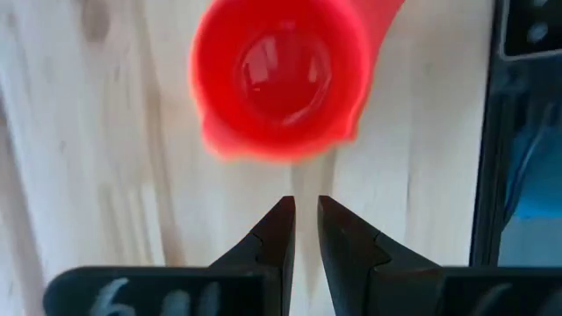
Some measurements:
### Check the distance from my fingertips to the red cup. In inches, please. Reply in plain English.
Estimated at 4 inches.

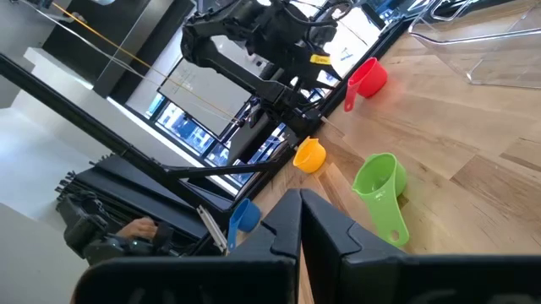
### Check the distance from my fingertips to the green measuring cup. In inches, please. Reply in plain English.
Estimated at 10 inches.

